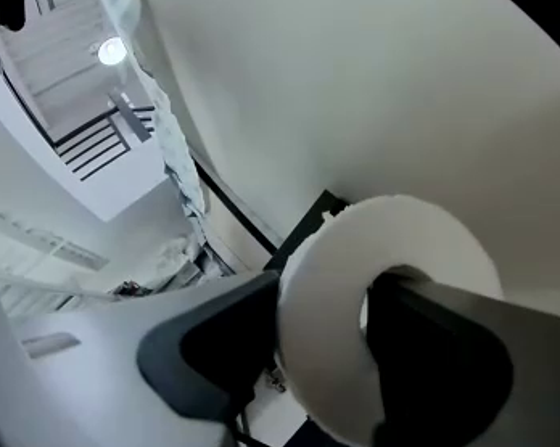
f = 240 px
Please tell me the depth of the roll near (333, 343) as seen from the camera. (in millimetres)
As far as I can tell, the roll near (333, 343) is 91 millimeters from the camera.

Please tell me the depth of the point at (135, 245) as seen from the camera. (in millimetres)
As far as I can tell, the point at (135, 245) is 3288 millimeters from the camera.

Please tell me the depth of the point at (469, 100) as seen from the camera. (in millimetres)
As far as I can tell, the point at (469, 100) is 74 millimeters from the camera.

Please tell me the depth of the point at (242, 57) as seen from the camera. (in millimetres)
As far as I can tell, the point at (242, 57) is 179 millimeters from the camera.

